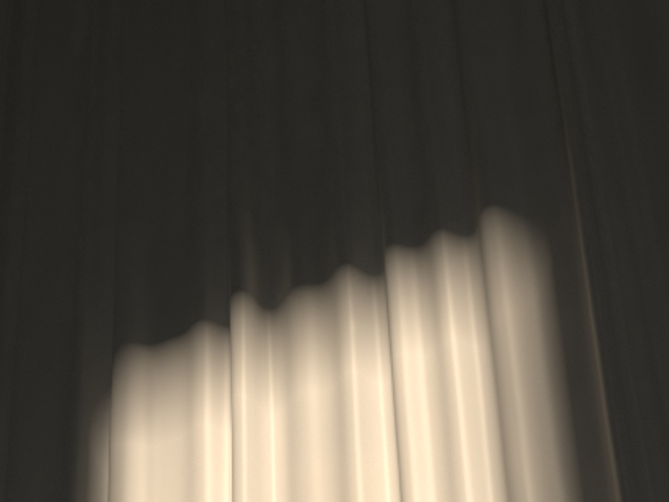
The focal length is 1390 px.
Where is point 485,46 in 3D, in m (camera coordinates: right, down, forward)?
(0.55, -0.73, 5.52)

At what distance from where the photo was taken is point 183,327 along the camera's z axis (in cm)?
558

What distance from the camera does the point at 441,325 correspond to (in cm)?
492

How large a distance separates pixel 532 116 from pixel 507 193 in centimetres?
33

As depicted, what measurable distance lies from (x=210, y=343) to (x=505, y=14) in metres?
1.65

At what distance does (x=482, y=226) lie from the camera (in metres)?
5.06

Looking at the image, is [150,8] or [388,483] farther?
[150,8]

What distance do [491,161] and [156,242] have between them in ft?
4.96

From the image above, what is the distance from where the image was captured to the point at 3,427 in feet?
19.4

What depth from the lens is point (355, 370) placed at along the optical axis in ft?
16.4

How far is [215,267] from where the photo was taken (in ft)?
18.6

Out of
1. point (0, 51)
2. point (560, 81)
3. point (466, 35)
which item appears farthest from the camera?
point (0, 51)

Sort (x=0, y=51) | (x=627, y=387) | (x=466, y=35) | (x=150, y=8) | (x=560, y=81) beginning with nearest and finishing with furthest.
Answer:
(x=627, y=387) < (x=560, y=81) < (x=466, y=35) < (x=150, y=8) < (x=0, y=51)

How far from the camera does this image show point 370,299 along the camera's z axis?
17.1ft

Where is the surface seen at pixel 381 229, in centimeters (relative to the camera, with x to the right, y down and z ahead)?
(17, -7, 538)

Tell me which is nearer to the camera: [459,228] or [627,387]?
[627,387]

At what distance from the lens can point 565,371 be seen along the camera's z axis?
15.1 feet

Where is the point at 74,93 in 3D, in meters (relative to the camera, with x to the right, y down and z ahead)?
(-1.22, -0.72, 6.77)

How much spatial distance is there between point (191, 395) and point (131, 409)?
0.90 feet

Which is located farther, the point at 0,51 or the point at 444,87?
the point at 0,51

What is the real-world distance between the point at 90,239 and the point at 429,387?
77.0 inches

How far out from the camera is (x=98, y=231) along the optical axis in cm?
616

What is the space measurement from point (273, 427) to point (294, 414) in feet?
0.40
